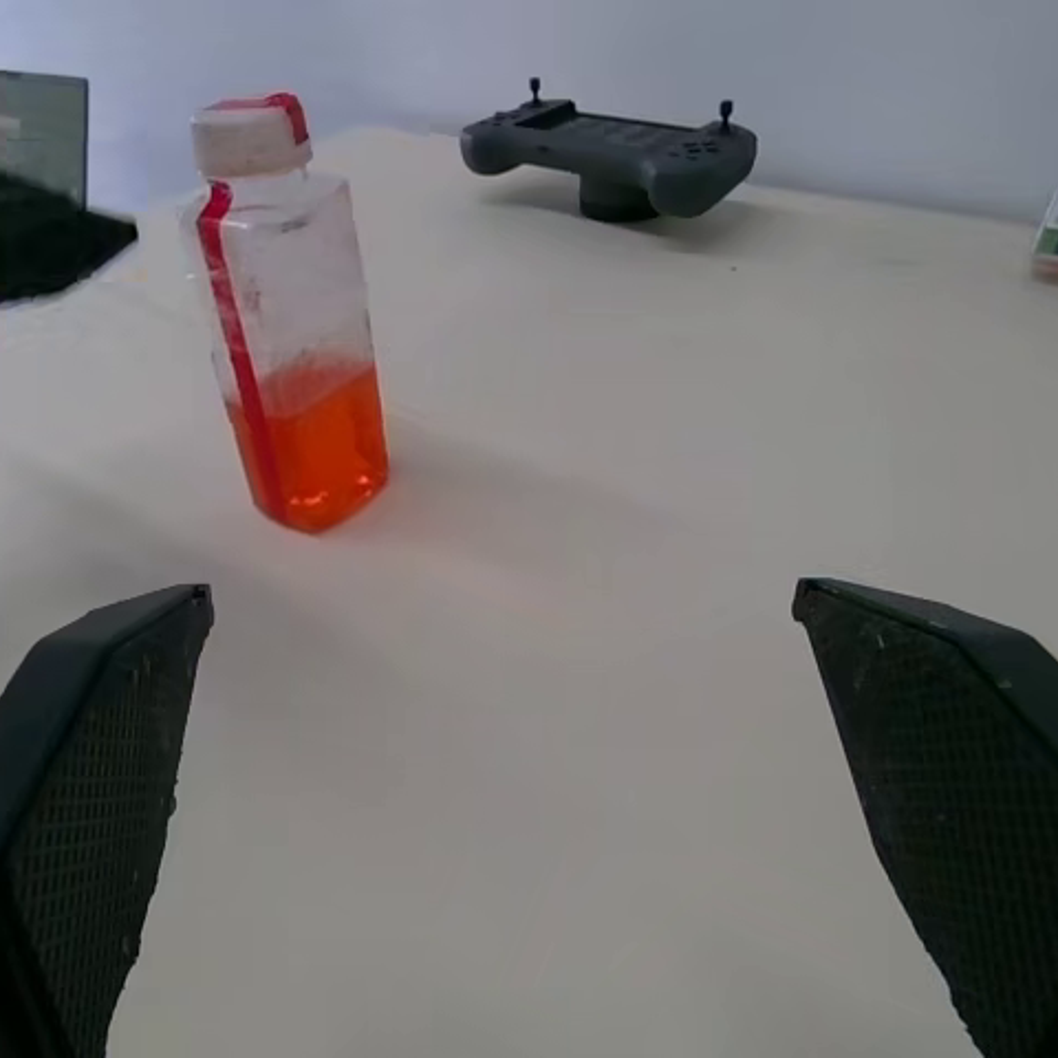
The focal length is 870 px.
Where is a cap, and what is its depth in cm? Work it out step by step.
Pixel: (245, 137)
Endpoints: (195, 143), (305, 129)
Apparent size = √((305 − 195)² + (143 − 129)²) = 111 px
Actual size ≈ 3.7 cm
Distance from the camera = focal length × actual size / apparent size = 870 × 3.7 / 111 = 29.0 cm
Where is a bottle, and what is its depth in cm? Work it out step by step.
Pixel: (270, 232)
Endpoints: (245, 99), (322, 529)
Apparent size = √((322 − 245)² + (529 − 99)²) = 437 px
Actual size ≈ 16.2 cm
Distance from the camera = focal length × actual size / apparent size = 870 × 16.2 / 437 = 32.3 cm
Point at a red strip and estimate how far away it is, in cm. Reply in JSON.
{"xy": [212, 236], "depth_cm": 29.3}
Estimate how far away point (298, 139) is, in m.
0.298
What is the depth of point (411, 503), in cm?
37.4
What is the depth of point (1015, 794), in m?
0.066
